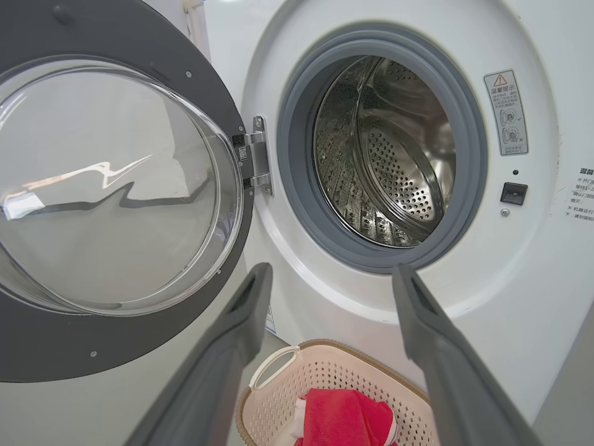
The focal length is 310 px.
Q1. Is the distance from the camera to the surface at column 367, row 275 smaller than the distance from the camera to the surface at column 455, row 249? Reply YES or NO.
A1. NO.

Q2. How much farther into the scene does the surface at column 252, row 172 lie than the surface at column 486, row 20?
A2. Around 11.1 inches.

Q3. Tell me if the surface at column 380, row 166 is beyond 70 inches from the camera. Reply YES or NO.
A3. NO.

